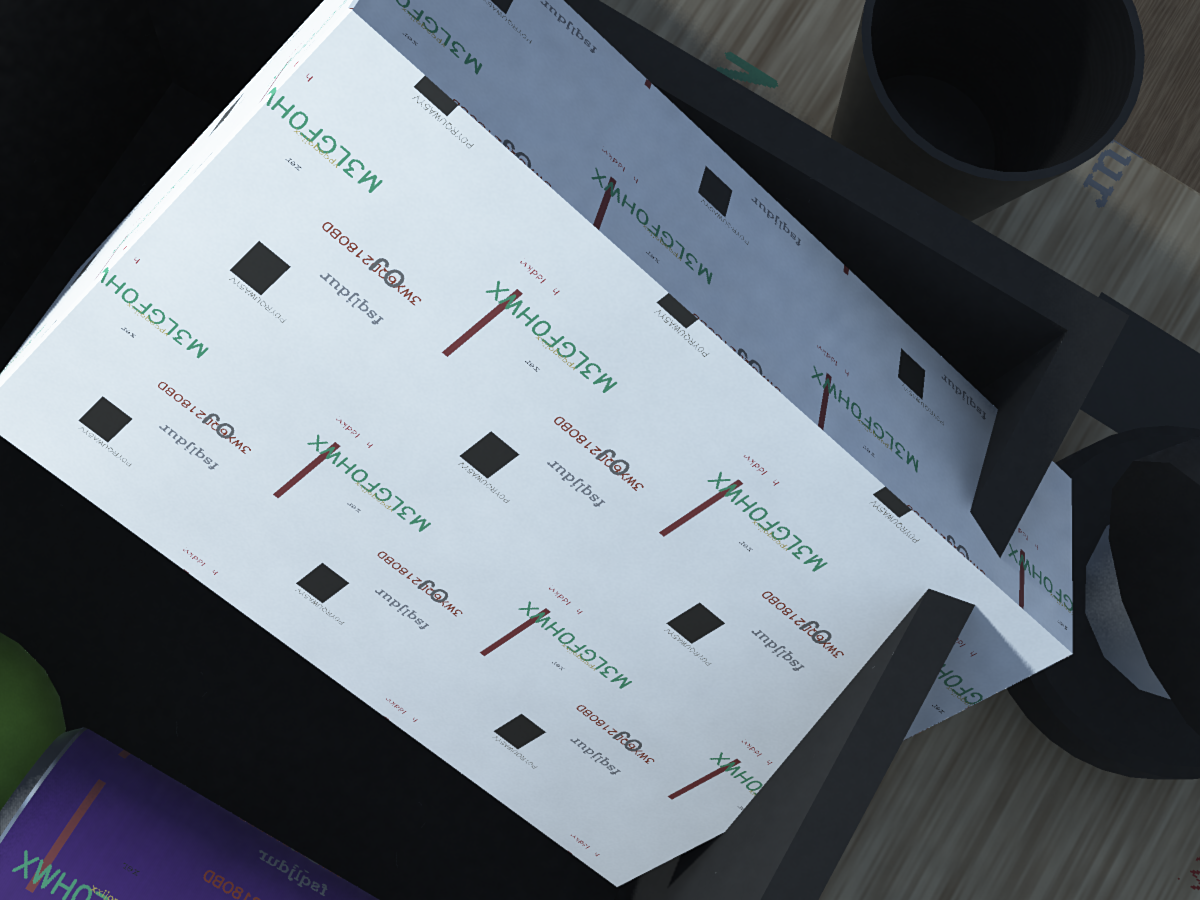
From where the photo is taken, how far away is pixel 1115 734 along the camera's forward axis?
1.948 feet

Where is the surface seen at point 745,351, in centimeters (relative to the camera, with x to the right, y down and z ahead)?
(3.1, -2.1, 37.7)

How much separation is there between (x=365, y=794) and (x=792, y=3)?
0.327 metres

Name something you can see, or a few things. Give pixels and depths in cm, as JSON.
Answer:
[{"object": "cup", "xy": [988, 92], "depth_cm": 65.4}]

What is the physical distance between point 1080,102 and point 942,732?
0.722 ft

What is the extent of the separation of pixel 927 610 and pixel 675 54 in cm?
14.3

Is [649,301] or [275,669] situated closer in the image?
[649,301]

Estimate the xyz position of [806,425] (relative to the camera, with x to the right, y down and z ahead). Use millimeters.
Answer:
(44, -5, 383)

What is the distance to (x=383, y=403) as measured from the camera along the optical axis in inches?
15.84

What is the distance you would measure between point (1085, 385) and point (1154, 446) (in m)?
0.210

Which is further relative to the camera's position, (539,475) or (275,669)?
(275,669)

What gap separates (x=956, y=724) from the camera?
624mm

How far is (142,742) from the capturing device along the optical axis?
59.1 centimetres

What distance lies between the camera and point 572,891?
597 mm

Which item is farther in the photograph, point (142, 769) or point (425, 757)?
point (425, 757)

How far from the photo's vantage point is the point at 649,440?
394mm

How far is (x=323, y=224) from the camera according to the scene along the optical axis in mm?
374

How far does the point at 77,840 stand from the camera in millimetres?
465
